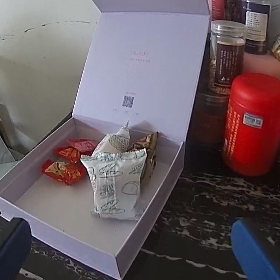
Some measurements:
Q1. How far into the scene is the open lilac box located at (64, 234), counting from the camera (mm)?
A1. 281 millimeters

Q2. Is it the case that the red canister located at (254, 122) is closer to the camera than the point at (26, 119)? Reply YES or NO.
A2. YES

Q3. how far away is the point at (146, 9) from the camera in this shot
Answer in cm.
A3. 44.9 centimeters

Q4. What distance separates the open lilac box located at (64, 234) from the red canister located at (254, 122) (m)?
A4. 0.299 meters

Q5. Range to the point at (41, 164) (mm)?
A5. 436 millimeters

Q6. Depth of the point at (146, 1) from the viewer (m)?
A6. 0.423 meters

